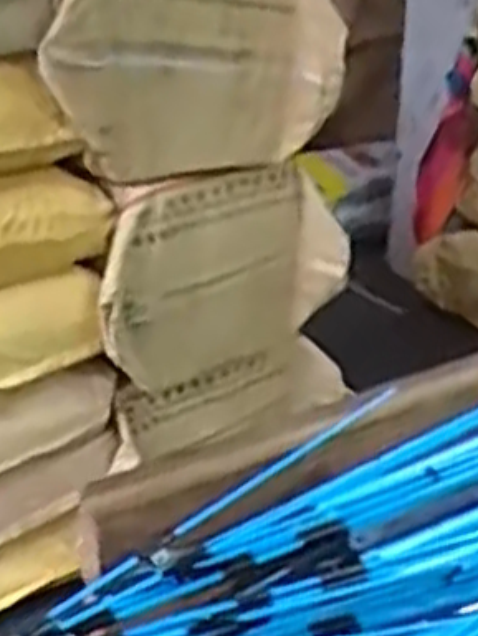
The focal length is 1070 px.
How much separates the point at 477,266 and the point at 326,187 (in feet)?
2.040

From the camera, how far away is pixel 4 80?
1323 mm

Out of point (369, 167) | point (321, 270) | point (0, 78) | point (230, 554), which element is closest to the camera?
point (230, 554)

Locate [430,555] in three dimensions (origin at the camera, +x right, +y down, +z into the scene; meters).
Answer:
(0.083, 0.103, 0.455)

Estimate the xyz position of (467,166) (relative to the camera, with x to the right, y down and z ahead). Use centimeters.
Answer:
(48.3, -31.8, 231.0)

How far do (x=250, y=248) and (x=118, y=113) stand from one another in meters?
0.315

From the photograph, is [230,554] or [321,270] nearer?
[230,554]

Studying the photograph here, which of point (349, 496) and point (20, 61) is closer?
point (349, 496)

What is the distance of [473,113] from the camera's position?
228.9 centimetres

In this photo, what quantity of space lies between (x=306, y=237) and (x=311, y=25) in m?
0.325

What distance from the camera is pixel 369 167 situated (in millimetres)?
2744

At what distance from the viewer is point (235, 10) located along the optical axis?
1.398m

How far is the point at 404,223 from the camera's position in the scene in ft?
8.054

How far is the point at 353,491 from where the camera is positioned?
45.5cm

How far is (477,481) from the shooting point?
1.582 ft

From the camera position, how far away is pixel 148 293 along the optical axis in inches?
59.35

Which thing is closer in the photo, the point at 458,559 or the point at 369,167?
the point at 458,559

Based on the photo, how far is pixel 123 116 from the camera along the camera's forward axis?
1383 millimetres

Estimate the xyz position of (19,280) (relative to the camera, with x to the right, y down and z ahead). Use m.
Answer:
(-0.287, -0.049, 1.404)

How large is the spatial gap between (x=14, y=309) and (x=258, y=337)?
42.2cm

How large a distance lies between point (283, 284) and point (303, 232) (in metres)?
0.087

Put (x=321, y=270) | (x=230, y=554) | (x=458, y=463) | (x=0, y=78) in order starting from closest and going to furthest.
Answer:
(x=230, y=554), (x=458, y=463), (x=0, y=78), (x=321, y=270)

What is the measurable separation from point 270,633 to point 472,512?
108 millimetres
